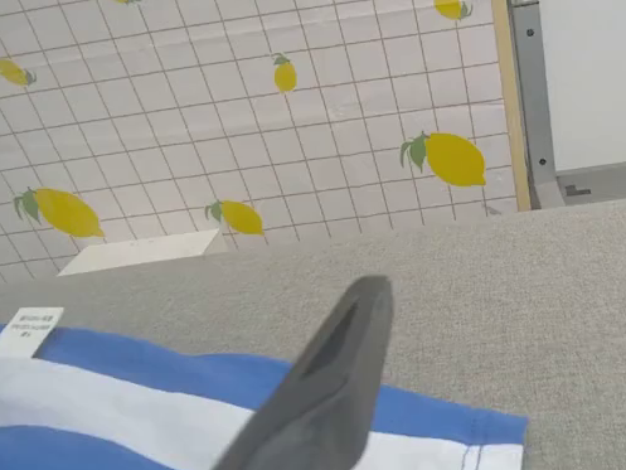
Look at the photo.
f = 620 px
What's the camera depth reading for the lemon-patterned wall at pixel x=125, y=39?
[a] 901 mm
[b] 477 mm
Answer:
[a]
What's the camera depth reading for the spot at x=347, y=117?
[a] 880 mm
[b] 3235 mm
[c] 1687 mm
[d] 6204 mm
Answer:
[a]
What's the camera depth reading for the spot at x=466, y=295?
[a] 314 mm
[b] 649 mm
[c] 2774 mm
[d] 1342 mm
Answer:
[a]
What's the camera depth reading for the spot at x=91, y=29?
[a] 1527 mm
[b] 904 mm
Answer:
[b]
